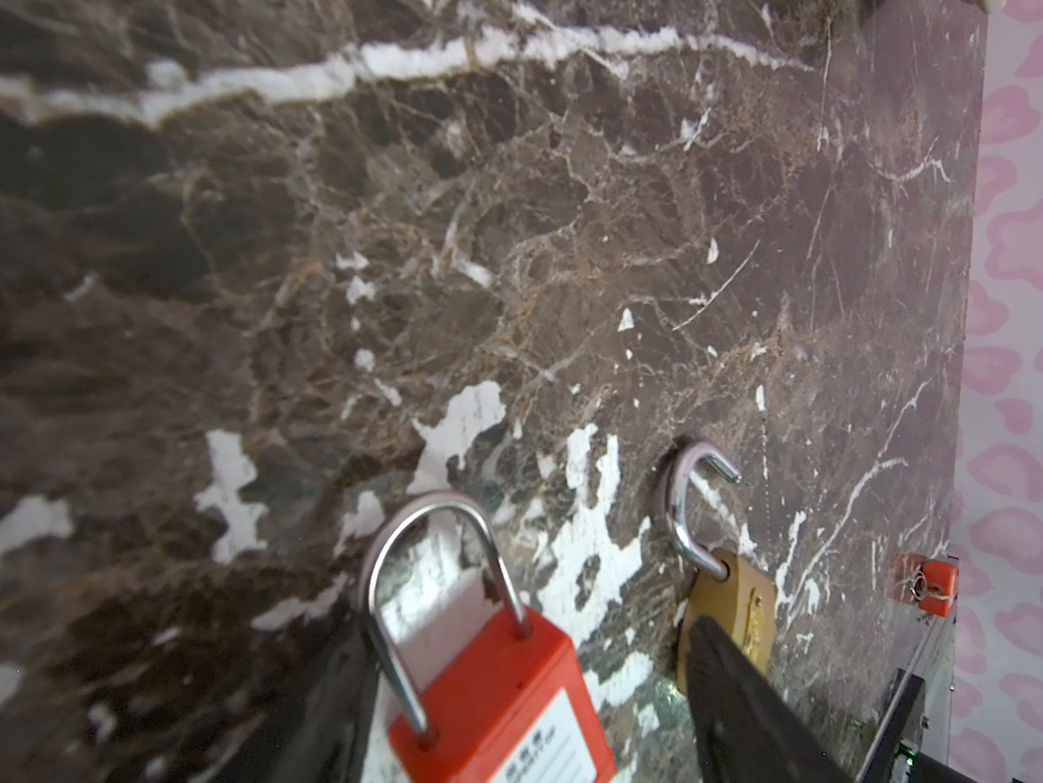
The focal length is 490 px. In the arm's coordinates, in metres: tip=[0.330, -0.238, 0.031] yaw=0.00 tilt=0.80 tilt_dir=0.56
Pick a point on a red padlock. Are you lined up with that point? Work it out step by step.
Red padlock: at (510, 743)
Spot straight below the gripper: (453, 596)
Gap right in the picture: about 0.001 m
Gap up in the picture: about -0.021 m
Picture right, in the arm's axes = (cos(yaw), sin(yaw)) = (cos(0.00), sin(0.00)) = (1.000, 0.000)
Picture up, in the arm's axes = (-sin(yaw), cos(yaw)) = (0.000, 1.000)
Move = gap right * picture right + gap up * picture up = 0.001 * (1.000, 0.000) + (-0.021) * (0.000, 1.000) = (0.001, -0.021) m
New position = tip + move = (0.330, -0.238) + (0.001, -0.021) = (0.331, -0.259) m
Length of the move = sqrt(0.001^2 + (-0.021)^2) = 0.021 m
Lined up (within 0.02 m)? 0.021 >= 0.02, so no
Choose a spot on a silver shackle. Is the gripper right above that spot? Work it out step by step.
Silver shackle: at (426, 504)
Spot straight below the gripper: (453, 596)
Gap right in the picture: about -0.007 m
Gap up in the picture: about 0.022 m
Picture right, in the arm's axes = (cos(yaw), sin(yaw)) = (cos(0.00), sin(0.00)) = (1.000, 0.000)
Picture up, in the arm's axes = (-sin(yaw), cos(yaw)) = (0.000, 1.000)
Move = gap right * picture right + gap up * picture up = -0.007 * (1.000, 0.000) + 0.022 * (0.000, 1.000) = (-0.007, 0.022) m
New position = tip + move = (0.330, -0.238) + (-0.007, 0.022) = (0.323, -0.216) m
Length of the move = sqrt((-0.007)^2 + 0.022^2) = 0.023 m
Lined up (within 0.02 m)? 0.023 >= 0.02, so no
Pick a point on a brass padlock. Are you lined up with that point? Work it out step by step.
Brass padlock: at (735, 596)
Spot straight below the gripper: (453, 596)
Gap right in the picture: about 0.104 m
Gap up in the picture: about -0.030 m
Picture right, in the arm's axes = (cos(yaw), sin(yaw)) = (cos(0.00), sin(0.00)) = (1.000, 0.000)
Picture up, in the arm's axes = (-sin(yaw), cos(yaw)) = (0.000, 1.000)
Move = gap right * picture right + gap up * picture up = 0.104 * (1.000, 0.000) + (-0.030) * (0.000, 1.000) = (0.104, -0.030) m
New position = tip + move = (0.330, -0.238) + (0.104, -0.030) = (0.434, -0.268) m
Length of the move = sqrt(0.104^2 + (-0.030)^2) = 0.108 m
Lined up (within 0.02 m)? 0.108 >= 0.02, so no
